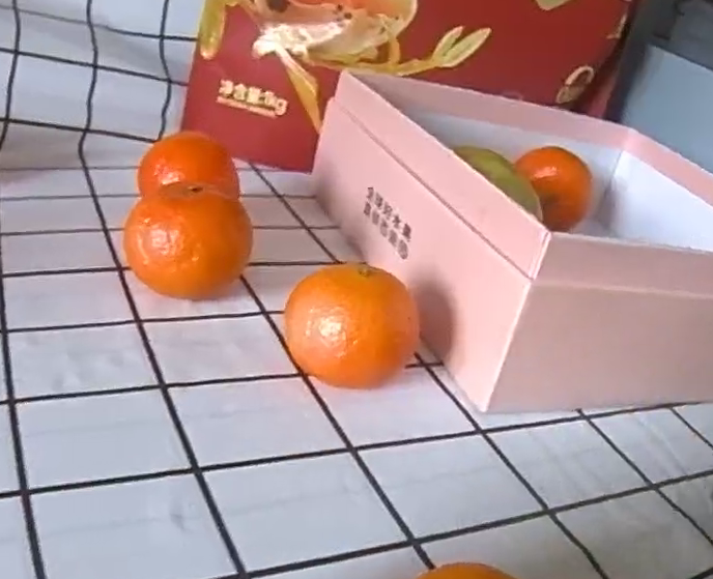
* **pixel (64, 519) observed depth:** 0.177 meters
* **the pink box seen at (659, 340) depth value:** 0.272 meters
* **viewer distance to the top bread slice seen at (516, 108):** top bread slice not visible
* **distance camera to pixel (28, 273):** 0.280 meters
